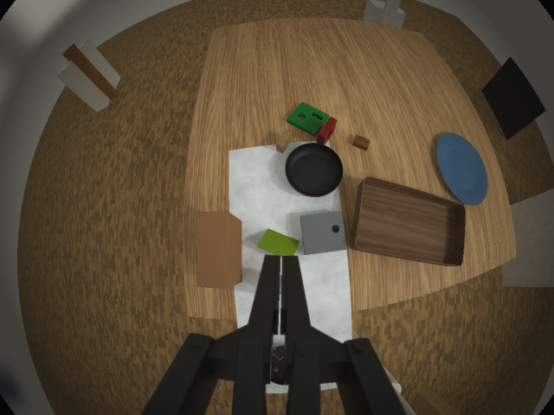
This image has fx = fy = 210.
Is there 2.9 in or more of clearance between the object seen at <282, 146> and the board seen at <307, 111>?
Nope.
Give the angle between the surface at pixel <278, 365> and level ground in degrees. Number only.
0
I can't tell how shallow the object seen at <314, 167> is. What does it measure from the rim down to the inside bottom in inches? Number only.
1.2
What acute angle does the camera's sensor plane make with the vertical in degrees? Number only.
76
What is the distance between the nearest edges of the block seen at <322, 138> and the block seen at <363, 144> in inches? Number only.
2.4
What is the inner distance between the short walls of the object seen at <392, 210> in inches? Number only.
13.0
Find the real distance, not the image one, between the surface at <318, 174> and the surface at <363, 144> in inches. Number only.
6.0
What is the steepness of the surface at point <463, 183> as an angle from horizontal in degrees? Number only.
1
